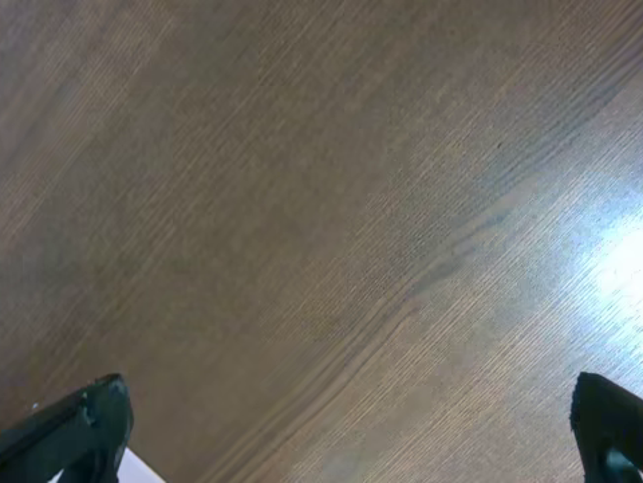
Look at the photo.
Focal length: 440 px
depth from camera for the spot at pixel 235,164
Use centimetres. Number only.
33.1
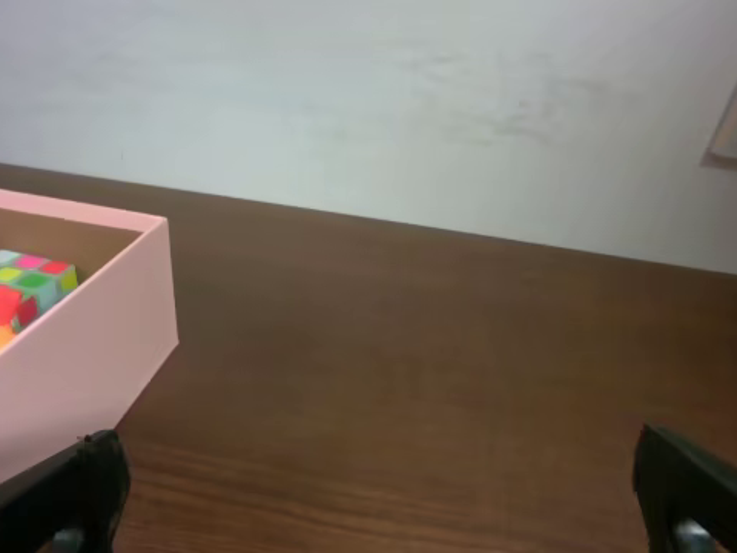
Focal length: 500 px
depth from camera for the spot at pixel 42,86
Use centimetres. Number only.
58.3
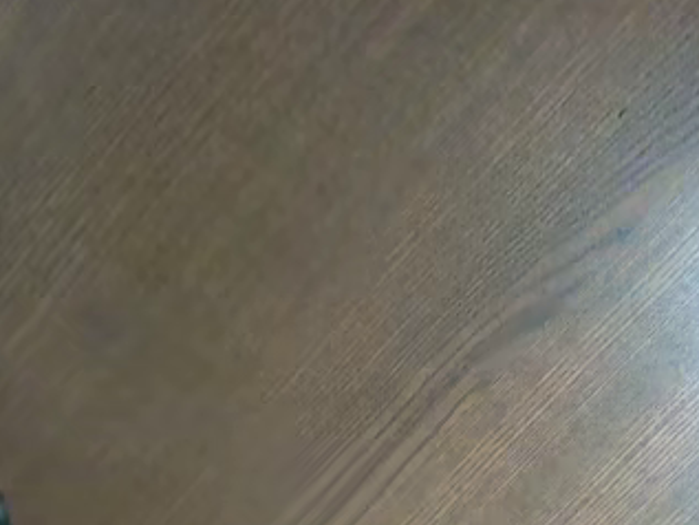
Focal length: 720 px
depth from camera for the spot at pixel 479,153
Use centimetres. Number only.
32.1
